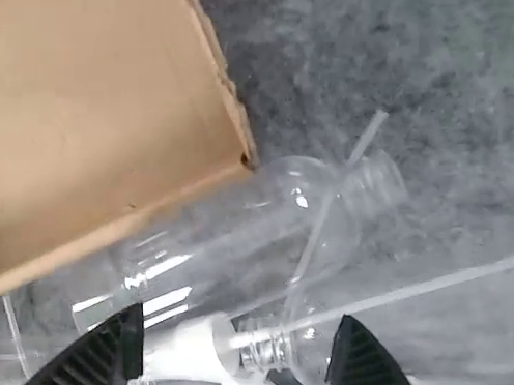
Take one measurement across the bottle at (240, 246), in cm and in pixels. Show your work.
Physical size ≈ 14.2 cm
Edge pixels: (75, 322), (398, 174)
Size in the image = √((398 − 75)² + (322 − 174)²) = 355 px
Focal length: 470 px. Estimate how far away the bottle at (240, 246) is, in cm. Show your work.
Distance from the camera = focal length × physical size ÷ size in the image = 470 × 14.2 ÷ 355 = 18.8 cm
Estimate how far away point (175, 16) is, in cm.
17.7
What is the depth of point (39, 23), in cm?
18.7
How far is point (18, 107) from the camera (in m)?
0.20
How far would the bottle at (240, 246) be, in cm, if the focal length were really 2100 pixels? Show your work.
Distance from the camera = focal length × physical size ÷ size in the image = 2100 × 14.2 ÷ 355 = 84.0 cm
